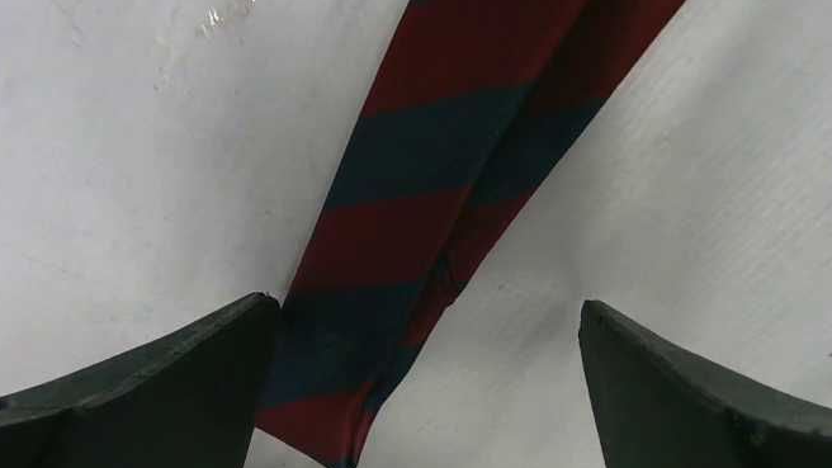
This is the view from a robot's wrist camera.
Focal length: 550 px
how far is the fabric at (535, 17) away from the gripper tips About 7.8 centimeters.
